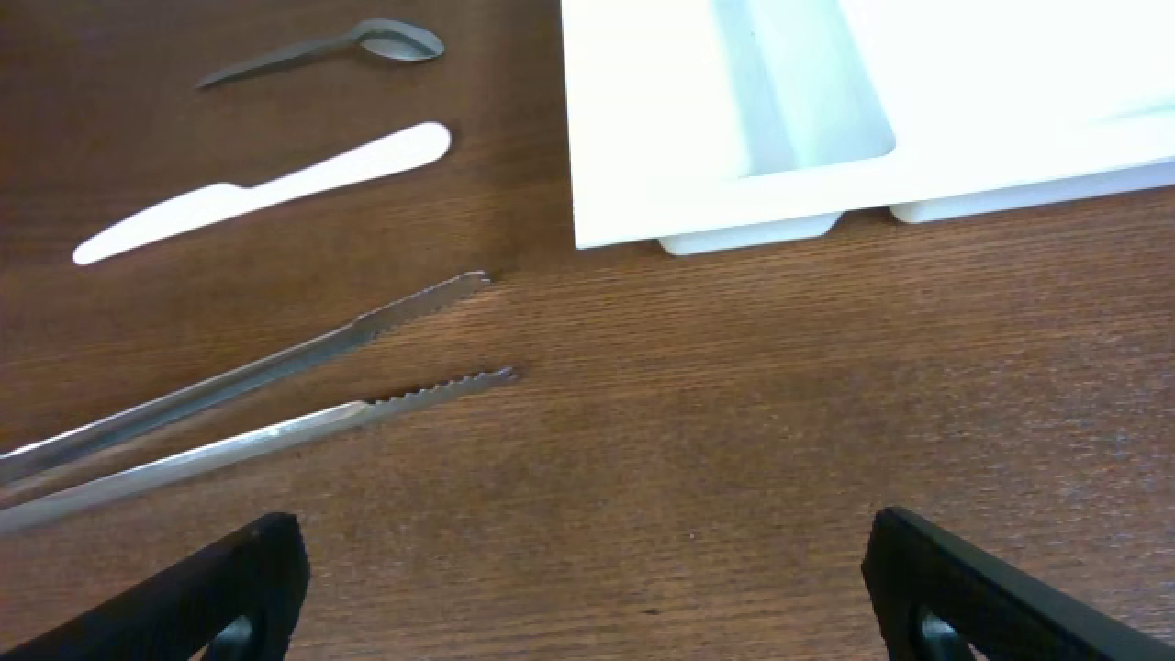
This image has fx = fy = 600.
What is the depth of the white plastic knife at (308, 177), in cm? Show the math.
Real span ≈ 17.4 cm
Edge pixels: (81, 244), (451, 136)
Apparent span = √((451 - 81)² + (244 - 136)²) = 385 px
Depth = focal length × real span / apparent span = 600 × 17.4 / 385 = 27.1 cm
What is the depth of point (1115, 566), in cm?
14.9
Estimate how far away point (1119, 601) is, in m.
0.146
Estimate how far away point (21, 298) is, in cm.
25.8
